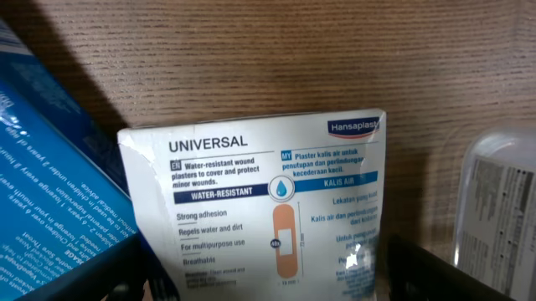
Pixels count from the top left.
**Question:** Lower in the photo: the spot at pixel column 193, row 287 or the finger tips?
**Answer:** The spot at pixel column 193, row 287 is lower in the photo.

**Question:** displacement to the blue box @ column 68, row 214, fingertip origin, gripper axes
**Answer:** 6.5 cm left, 1.4 cm up and 0.0 cm back from the fingertips.

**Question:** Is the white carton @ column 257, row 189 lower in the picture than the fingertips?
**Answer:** No.

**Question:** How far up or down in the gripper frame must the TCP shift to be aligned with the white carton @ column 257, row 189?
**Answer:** 2.7 cm up in the tool frame.

